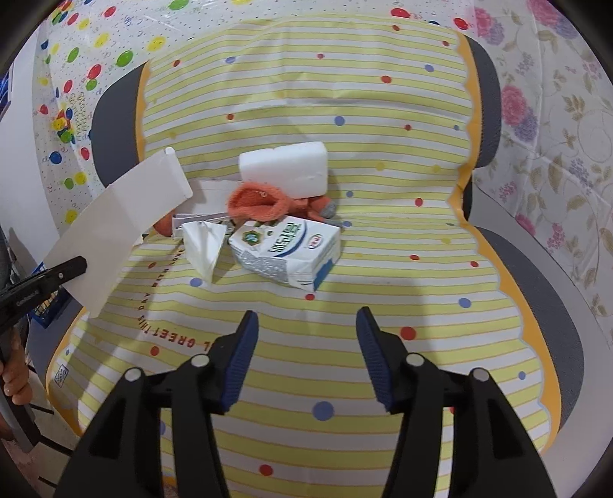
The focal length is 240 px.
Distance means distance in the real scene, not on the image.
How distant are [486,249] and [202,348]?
35.8 centimetres

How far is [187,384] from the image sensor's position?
0.062 metres

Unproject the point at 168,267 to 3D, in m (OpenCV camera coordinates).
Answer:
(-0.184, 0.011, 0.279)

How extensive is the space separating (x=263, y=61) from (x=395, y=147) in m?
0.228

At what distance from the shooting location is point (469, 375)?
0.063m

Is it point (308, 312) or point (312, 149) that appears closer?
point (308, 312)

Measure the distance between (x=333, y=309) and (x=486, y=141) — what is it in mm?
348

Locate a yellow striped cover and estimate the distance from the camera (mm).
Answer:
[345,383], 154 mm

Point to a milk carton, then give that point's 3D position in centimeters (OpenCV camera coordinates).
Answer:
(287,249), at (-1.8, -0.9, 23.4)

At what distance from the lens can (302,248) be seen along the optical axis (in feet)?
0.744

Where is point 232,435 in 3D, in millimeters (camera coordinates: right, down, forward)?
(-51, 122, 124)

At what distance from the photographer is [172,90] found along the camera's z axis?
0.866 feet

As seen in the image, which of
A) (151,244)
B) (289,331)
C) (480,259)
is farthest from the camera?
(151,244)

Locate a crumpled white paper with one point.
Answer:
(203,241)

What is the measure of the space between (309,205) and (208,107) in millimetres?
212

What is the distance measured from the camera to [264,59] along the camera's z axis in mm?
238

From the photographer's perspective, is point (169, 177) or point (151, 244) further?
point (151, 244)

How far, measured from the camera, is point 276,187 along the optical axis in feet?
0.806

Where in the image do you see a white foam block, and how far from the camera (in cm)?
(286,171), 25.7 cm

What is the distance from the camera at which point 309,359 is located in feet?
0.561

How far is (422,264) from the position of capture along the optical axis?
25.4cm

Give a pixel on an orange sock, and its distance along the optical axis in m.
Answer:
(261, 203), 0.255 m
